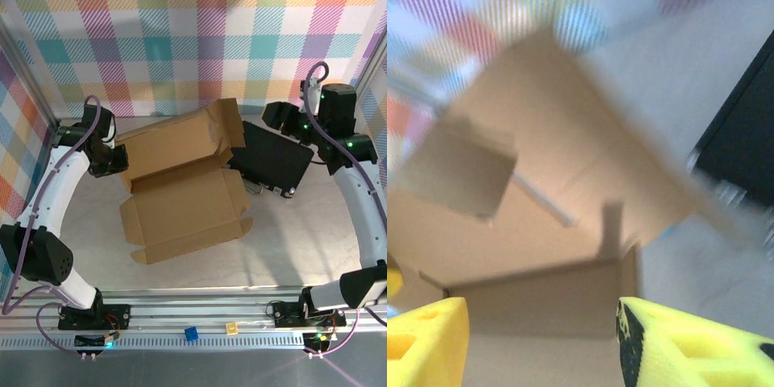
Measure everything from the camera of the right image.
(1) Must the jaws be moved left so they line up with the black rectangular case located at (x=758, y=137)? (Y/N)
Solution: N
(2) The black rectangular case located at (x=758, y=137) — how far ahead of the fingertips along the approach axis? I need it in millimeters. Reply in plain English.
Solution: The along-axis distance from the fingertips to the black rectangular case located at (x=758, y=137) works out to 220 mm.
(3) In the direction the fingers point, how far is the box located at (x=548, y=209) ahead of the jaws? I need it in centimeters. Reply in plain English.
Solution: Looking down the gripper's axis, the fingertips are behind the box located at (x=548, y=209) by 11.3 cm.
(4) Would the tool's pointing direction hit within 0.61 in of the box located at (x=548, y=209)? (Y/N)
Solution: N
